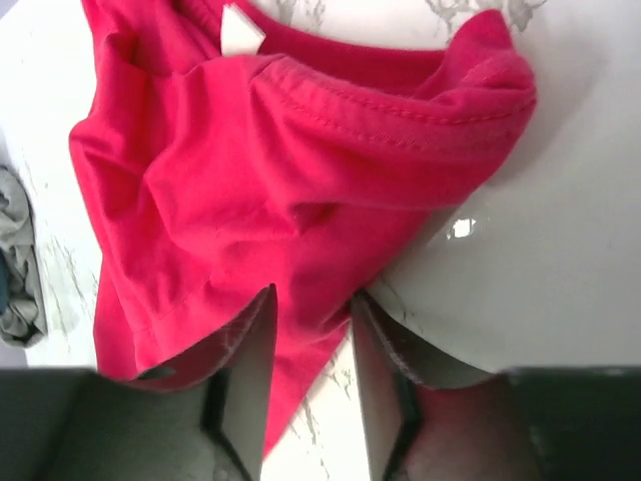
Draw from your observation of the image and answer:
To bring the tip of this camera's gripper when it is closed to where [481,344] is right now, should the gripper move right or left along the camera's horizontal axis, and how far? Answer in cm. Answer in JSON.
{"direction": "right", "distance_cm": 5.4}

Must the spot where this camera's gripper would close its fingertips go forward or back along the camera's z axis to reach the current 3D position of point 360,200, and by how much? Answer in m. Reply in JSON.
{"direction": "back", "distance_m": 0.043}

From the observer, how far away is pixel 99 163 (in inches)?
7.84

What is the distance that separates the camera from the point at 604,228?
97 mm

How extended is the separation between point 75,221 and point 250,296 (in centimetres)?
28.0

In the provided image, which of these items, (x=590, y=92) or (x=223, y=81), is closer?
(x=590, y=92)

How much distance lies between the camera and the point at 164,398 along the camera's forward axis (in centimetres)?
4.3

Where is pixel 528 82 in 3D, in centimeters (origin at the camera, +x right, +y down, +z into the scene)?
(4.7, -3.6, 8.7)

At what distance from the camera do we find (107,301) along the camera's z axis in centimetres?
27.0

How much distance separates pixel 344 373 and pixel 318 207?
7.9 centimetres

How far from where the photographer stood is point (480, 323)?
12.3 centimetres

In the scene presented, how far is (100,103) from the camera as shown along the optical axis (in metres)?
0.19

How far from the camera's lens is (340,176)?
0.10m

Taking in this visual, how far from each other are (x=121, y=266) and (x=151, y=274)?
17 millimetres

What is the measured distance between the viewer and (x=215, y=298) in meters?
0.19

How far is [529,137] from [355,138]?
0.159 feet

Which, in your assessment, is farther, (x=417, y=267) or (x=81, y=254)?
(x=81, y=254)

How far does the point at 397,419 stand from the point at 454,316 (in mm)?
69

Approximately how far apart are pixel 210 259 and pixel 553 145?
0.475 ft

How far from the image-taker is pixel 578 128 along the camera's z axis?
97 mm

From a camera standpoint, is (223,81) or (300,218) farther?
(223,81)

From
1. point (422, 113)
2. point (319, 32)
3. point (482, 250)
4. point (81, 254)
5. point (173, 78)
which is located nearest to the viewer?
point (422, 113)

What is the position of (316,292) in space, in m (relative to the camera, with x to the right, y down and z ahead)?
(-0.001, 0.018, 0.136)

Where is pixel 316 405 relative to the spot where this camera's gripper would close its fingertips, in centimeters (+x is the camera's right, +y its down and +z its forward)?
(0.1, 5.6, 3.3)

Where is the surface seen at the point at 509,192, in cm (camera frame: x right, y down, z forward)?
(5.4, -1.4, 11.1)

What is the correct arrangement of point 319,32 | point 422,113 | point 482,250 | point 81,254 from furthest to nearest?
point 81,254 > point 319,32 > point 482,250 > point 422,113

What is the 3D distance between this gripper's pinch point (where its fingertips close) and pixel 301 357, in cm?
3.1
